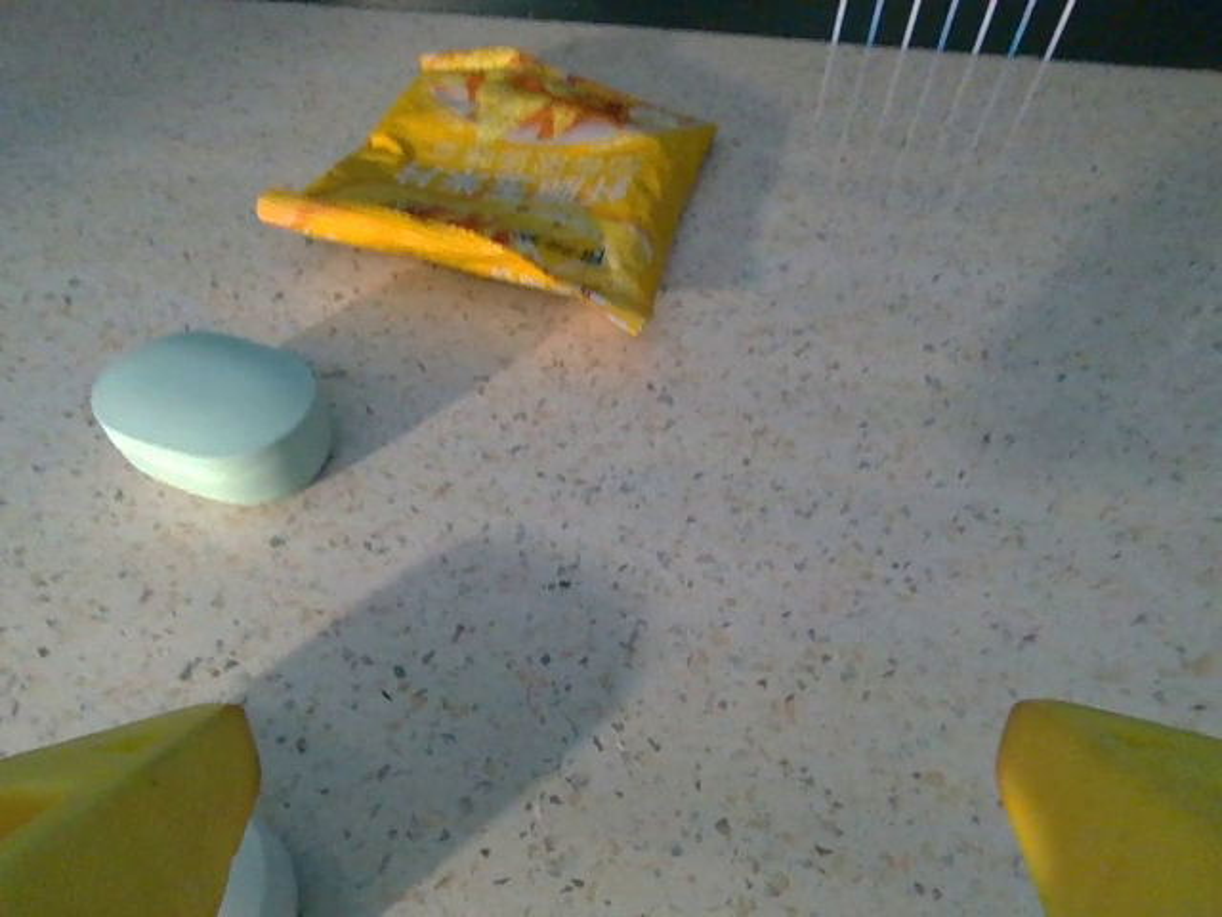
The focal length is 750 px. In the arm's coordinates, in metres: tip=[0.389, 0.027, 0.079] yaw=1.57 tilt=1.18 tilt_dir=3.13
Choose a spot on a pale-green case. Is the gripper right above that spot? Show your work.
Pale-green case: pixel (210, 415)
Going straight down, the gripper lands at: (610, 877)
Offset right in the image ≈ -0.100 m
Offset up in the image ≈ 0.096 m
Image right, in the arm's axes = (cos(yaw), sin(yaw)) = (cos(1.57), sin(1.57)) = (0.001, 1.000)
Image up, in the arm's axes = (-sin(yaw), cos(yaw)) = (-1.000, 0.001)
Move = offset right × image right + offset up × image up = -0.100 × (0.001, 1.000) + 0.096 × (-1.000, 0.001) = (-0.096, -0.100) m
New position = tip + move = (0.389, 0.027) + (-0.096, -0.100) = (0.293, -0.073) m
Length of the move = √((-0.096)² + (-0.100)²) = 0.139 m
Lined up (within 0.02 m)? 0.139 ≥ 0.02, so no
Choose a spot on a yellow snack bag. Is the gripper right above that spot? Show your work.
Yellow snack bag: pixel (506, 172)
Going straight down, the gripper lands at: (610, 877)
Offset right in the image ≈ -0.040 m
Offset up in the image ≈ 0.229 m
Image right, in the arm's axes = (cos(yaw), sin(yaw)) = (cos(1.57), sin(1.57)) = (0.001, 1.000)
Image up, in the arm's axes = (-sin(yaw), cos(yaw)) = (-1.000, 0.001)
Move = offset right × image right + offset up × image up = -0.040 × (0.001, 1.000) + 0.229 × (-1.000, 0.001) = (-0.229, -0.040) m
New position = tip + move = (0.389, 0.027) + (-0.229, -0.040) = (0.160, -0.013) m
Length of the move = √((-0.229)² + (-0.040)²) = 0.232 m
Lined up (within 0.02 m)? 0.232 ≥ 0.02, so no
